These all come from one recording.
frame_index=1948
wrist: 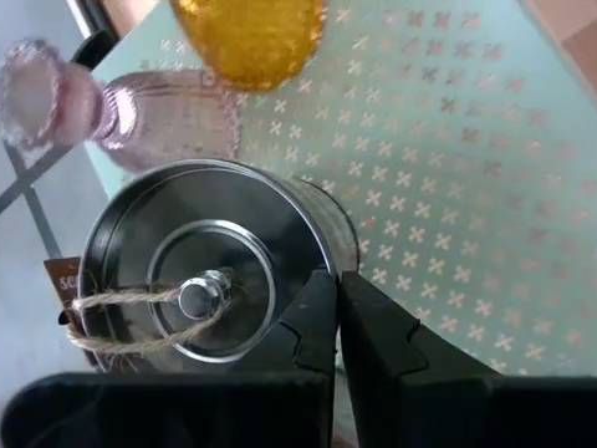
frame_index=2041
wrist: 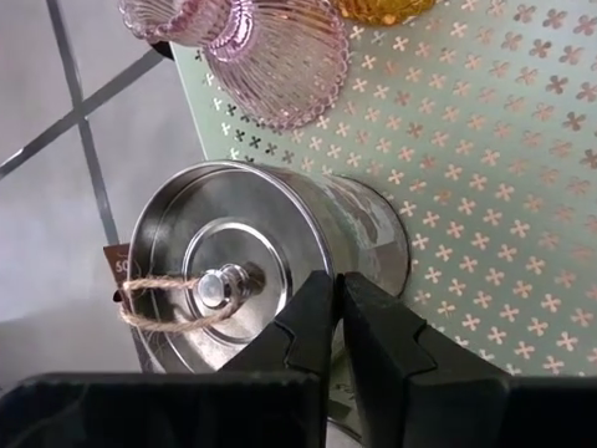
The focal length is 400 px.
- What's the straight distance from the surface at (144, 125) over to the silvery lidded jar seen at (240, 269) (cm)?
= 157.0
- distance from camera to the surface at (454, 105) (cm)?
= 17.1
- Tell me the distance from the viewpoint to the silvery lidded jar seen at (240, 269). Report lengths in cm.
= 11.8
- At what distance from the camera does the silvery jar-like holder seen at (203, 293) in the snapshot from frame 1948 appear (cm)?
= 11.2
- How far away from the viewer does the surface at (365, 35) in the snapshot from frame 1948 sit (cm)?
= 18.2
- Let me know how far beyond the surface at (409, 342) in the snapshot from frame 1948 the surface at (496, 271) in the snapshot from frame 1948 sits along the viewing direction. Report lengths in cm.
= 9.5
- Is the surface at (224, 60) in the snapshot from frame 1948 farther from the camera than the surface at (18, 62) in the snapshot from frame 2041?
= No.
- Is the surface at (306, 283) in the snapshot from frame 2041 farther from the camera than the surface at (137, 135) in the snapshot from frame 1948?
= No.
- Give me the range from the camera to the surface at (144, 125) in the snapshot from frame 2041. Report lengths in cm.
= 153.1
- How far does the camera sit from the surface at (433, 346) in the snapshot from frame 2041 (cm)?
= 6.5
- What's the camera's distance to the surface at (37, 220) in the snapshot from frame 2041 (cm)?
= 193.9
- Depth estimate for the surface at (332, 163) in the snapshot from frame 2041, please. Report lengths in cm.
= 19.9
